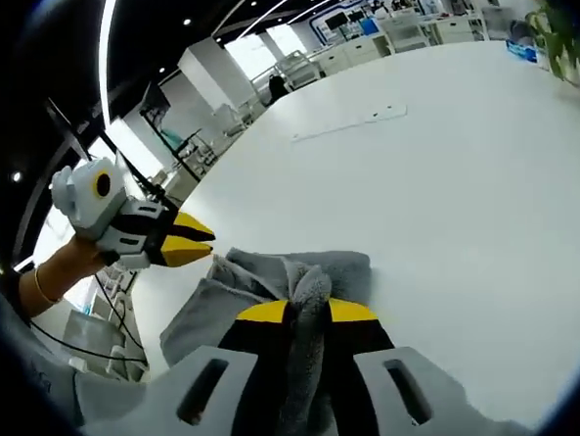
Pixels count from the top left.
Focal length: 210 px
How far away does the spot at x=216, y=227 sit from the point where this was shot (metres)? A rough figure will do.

Roughly 0.4 metres.

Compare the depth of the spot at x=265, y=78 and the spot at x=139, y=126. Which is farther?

It's the spot at x=139, y=126.

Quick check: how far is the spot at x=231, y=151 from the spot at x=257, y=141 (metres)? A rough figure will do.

About 0.2 metres apart.

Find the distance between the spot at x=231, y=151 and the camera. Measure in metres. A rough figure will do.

The camera is 0.8 metres from the spot at x=231, y=151.

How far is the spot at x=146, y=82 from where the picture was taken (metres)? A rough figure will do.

Close to 3.1 metres.

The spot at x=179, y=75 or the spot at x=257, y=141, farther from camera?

The spot at x=179, y=75, I'd say.

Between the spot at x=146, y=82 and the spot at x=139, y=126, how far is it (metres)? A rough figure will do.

Around 1.1 metres.

